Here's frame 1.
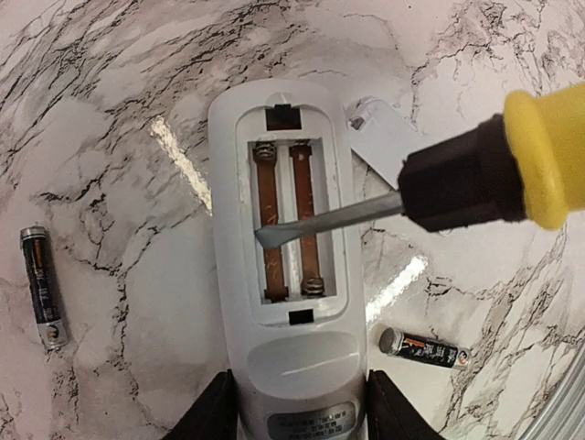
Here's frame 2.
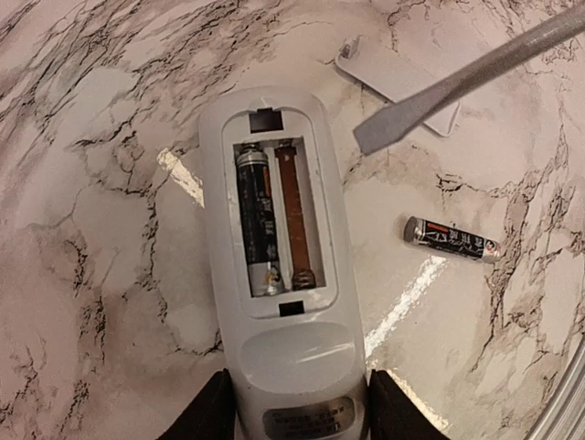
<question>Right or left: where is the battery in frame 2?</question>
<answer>Right</answer>
